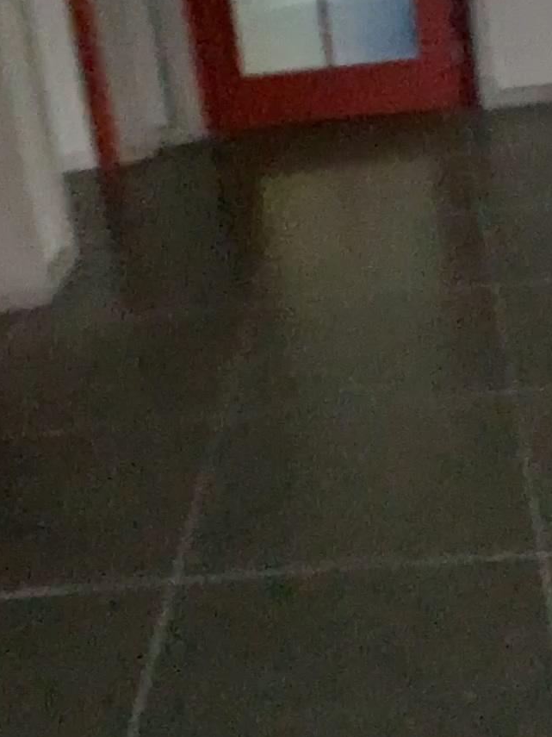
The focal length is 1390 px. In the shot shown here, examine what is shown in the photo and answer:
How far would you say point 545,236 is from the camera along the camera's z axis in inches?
160

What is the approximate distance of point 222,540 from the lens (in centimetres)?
278

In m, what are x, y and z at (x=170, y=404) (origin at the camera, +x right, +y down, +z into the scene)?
(-0.25, 0.08, 3.38)

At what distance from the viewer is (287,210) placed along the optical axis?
461cm

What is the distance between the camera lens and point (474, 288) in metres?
3.77

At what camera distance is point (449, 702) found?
88.4 inches

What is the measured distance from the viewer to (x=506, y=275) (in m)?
3.82

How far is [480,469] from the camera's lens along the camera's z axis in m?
2.89

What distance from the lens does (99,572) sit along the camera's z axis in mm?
2732

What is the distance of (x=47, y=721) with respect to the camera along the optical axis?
7.69 ft

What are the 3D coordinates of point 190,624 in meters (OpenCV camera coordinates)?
(-0.15, 0.45, 2.53)
